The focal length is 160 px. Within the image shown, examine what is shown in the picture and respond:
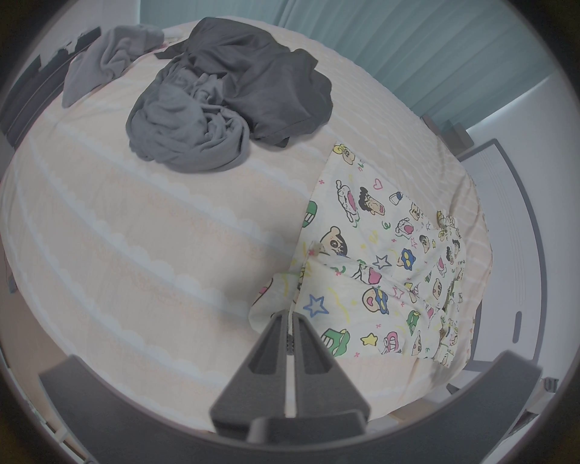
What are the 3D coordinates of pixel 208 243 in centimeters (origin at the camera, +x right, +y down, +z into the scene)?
(-7.9, 1.2, 14.3)

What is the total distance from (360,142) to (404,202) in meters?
0.155

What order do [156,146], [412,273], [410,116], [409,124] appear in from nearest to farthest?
[156,146]
[412,273]
[409,124]
[410,116]

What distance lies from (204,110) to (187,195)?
98 millimetres

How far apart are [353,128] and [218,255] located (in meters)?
0.361

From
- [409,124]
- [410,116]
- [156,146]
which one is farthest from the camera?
[410,116]

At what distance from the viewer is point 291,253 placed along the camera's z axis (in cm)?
17.0

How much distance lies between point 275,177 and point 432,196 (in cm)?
49.5

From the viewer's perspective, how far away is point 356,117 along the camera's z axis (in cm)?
31.8

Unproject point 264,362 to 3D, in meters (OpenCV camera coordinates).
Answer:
(-0.010, 0.052, 0.051)

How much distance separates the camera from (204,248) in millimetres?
141

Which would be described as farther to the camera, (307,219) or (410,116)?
(410,116)

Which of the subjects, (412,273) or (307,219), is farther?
(412,273)

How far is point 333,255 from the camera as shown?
0.512 ft

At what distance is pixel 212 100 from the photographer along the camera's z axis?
5.70 inches

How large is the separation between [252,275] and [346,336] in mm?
117

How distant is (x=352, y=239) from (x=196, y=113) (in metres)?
0.231

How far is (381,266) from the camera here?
19.9 cm

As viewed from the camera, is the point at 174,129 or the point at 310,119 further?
the point at 310,119

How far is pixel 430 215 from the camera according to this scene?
33.3 cm

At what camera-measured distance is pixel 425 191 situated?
1.173 feet

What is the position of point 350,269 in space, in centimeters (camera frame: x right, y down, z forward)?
(6.2, 3.8, 15.0)

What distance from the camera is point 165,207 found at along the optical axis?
5.31 inches
